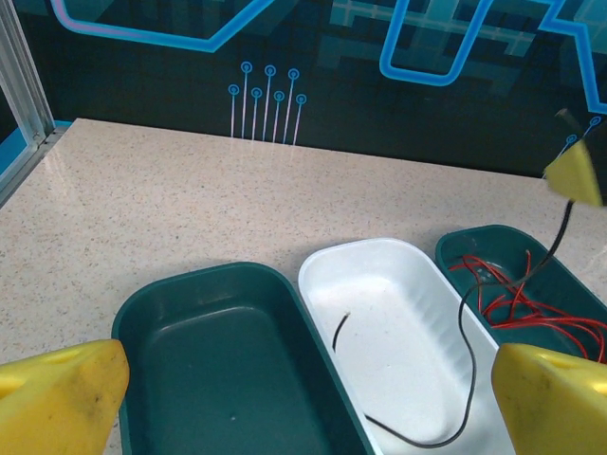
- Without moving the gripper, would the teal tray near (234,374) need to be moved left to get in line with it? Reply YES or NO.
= NO.
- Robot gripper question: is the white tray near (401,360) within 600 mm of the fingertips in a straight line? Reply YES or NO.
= YES.
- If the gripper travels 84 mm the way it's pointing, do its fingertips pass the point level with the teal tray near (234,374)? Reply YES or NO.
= NO.
